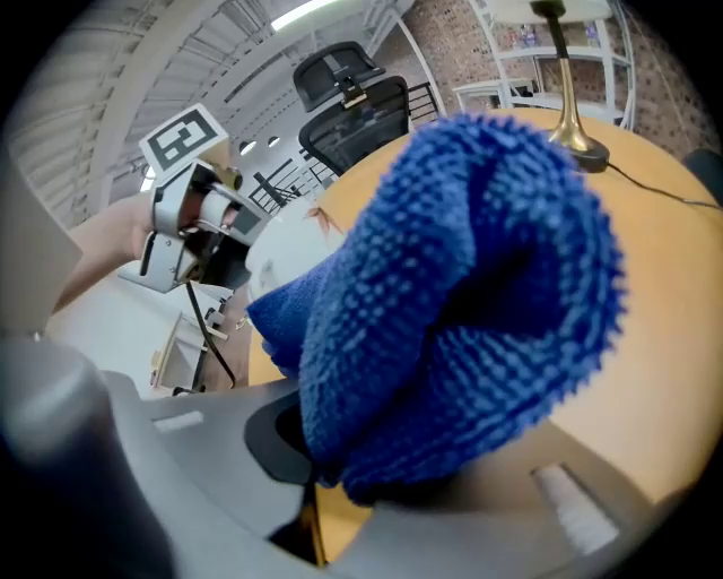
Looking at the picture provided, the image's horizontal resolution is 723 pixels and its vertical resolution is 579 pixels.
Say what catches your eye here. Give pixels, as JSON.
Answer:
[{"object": "mug", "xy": [288, 256]}, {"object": "cloth", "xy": [475, 283]}]

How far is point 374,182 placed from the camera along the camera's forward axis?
0.354 meters
